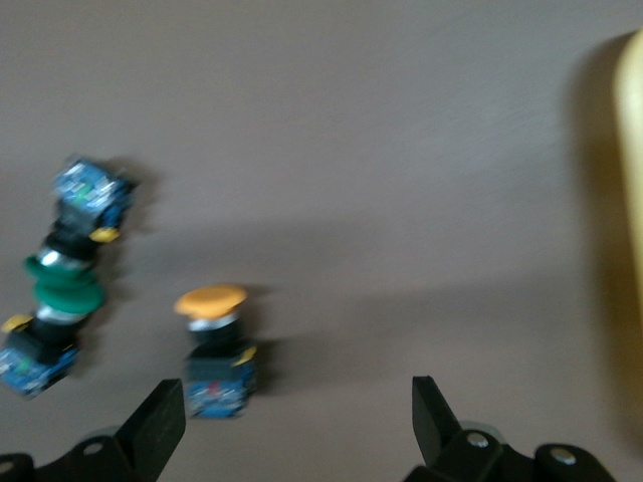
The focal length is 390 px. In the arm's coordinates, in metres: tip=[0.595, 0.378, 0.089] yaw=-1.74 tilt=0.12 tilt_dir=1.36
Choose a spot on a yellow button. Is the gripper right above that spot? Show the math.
Yellow button: pixel (208, 301)
Where the gripper would land: (323, 318)
Gap right in the image ≈ -0.066 m
Gap up in the image ≈ 0.017 m
Image right, in the arm's axes = (cos(yaw), sin(yaw)) = (cos(-1.74), sin(-1.74)) = (-0.168, -0.986)
Image up, in the arm's axes = (-sin(yaw), cos(yaw)) = (0.986, -0.168)
Move = gap right * image right + gap up * image up = -0.066 * (-0.168, -0.986) + 0.017 * (0.986, -0.168) = (0.028, 0.062) m
New position = tip + move = (0.595, 0.378) + (0.028, 0.062) = (0.623, 0.440) m
Distance to move = sqrt(0.028^2 + 0.062^2) = 0.068 m
Lined up (within 0.02 m)? 0.068 >= 0.02, so no
